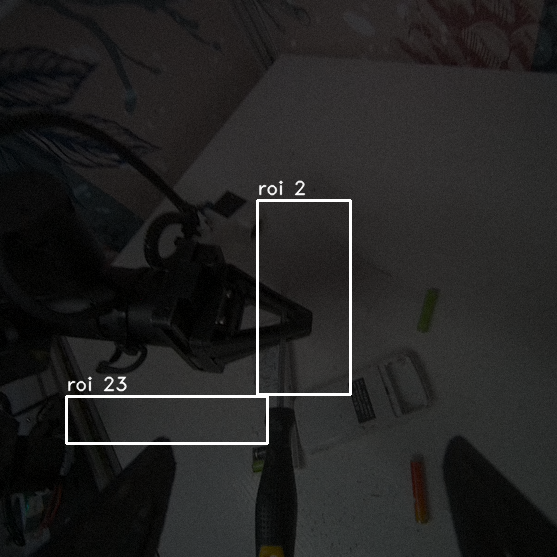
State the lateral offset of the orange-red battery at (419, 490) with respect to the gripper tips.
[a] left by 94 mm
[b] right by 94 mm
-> b
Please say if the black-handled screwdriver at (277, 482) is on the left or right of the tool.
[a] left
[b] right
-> a
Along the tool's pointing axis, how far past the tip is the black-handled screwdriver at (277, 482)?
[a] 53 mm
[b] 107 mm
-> a
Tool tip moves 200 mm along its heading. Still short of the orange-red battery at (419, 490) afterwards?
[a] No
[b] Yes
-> a
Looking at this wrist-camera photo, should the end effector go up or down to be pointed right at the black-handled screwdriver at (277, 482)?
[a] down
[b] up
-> a
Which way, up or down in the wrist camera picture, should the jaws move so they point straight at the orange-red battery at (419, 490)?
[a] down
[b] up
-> a
